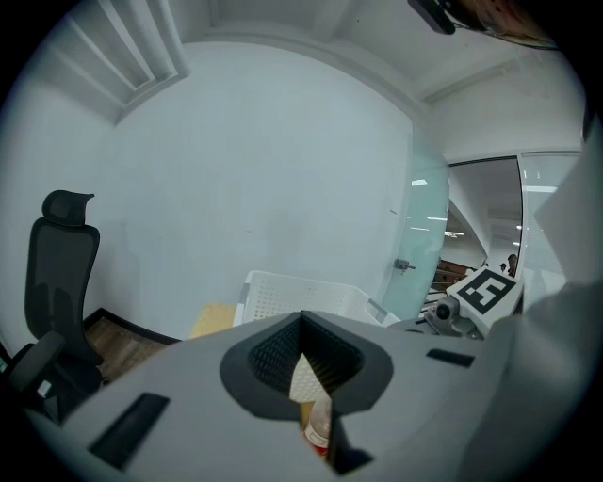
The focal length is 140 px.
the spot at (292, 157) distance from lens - 80 cm
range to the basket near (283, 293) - 41 cm
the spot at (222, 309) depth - 49 cm
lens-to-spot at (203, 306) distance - 78 cm
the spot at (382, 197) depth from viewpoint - 102 cm
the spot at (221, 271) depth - 79 cm
